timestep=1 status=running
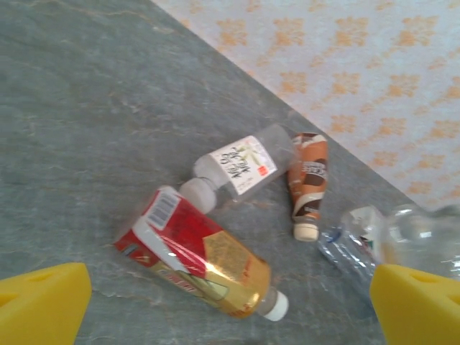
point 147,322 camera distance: 253 mm.
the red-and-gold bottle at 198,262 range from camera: 236 mm.
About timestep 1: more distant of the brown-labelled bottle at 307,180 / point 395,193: Point 395,193.
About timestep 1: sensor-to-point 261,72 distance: 522 mm.
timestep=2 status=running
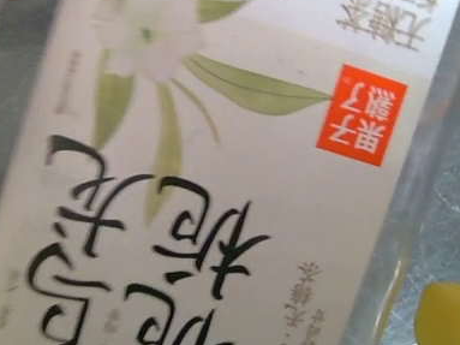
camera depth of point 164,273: 72 mm.
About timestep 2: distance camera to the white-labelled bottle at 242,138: 70 mm.
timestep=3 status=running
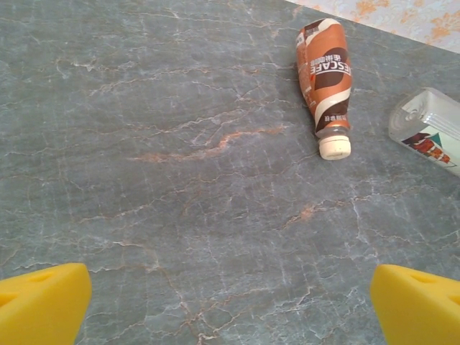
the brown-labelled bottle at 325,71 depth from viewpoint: 313 mm.
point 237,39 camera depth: 372 mm.
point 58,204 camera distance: 235 mm.
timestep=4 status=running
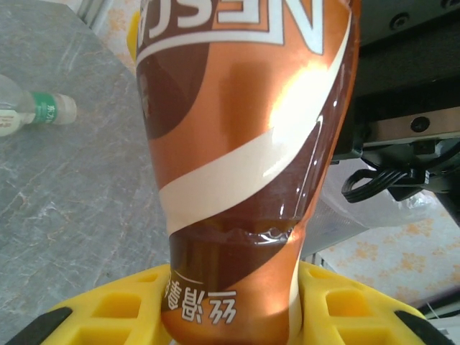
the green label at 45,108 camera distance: 348 mm.
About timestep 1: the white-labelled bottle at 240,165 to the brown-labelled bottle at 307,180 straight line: 128 mm.
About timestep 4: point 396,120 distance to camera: 107 mm.
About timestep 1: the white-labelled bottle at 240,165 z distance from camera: 333 mm.
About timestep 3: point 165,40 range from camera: 340 mm.
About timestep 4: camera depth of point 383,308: 64 mm.
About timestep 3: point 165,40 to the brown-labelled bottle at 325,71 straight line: 192 mm.
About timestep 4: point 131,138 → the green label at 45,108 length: 154 mm.
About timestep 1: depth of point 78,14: 353 mm.
